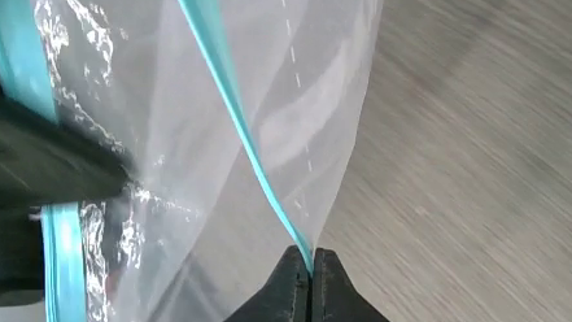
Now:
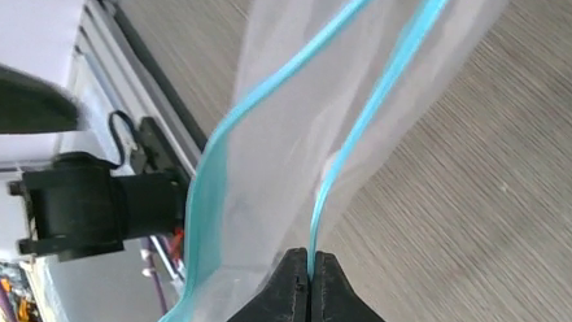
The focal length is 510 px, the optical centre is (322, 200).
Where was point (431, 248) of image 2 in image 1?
[356, 276]
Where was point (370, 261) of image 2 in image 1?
hidden
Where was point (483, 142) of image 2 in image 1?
[397, 166]
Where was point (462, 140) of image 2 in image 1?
[377, 166]
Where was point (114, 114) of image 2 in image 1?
hidden
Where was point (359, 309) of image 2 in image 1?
on the gripper
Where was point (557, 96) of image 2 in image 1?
[462, 118]
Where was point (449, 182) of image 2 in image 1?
[368, 208]
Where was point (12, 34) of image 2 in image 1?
out of view
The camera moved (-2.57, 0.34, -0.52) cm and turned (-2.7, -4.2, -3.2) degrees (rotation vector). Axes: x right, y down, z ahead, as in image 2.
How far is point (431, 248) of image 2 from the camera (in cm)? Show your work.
In image 1: (356, 276)
Lens distortion: small
With the camera's turn undone = (356, 276) rotated by (2.7, 4.2, 3.2) degrees = (390, 255)
Parallax in x = 390 − 431 = -41 px
Pixels from centre = 390 − 322 = 68 px
Depth = (focal length × move right − pixels from centre × move ahead) / parallax = (510 × (-2.57) − 68 × (-0.52)) / (-41) = (-1310.7 − (-35.36)) / (-41) = -1275.34 / (-41) = 31.1 cm
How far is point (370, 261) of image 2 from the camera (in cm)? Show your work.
In image 1: hidden, so can't triangulate
Depth ≈ 35.0 cm
